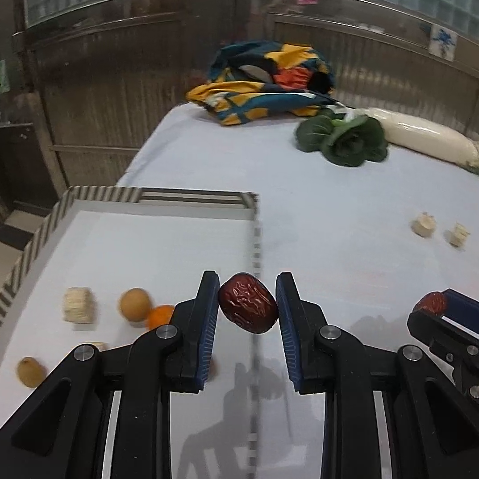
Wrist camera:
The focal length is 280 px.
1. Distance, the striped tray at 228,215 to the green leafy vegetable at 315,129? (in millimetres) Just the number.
236
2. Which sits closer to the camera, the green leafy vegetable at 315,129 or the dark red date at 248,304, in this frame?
dark red date
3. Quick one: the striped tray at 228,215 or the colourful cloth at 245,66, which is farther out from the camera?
colourful cloth
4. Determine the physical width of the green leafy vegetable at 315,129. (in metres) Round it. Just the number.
0.05
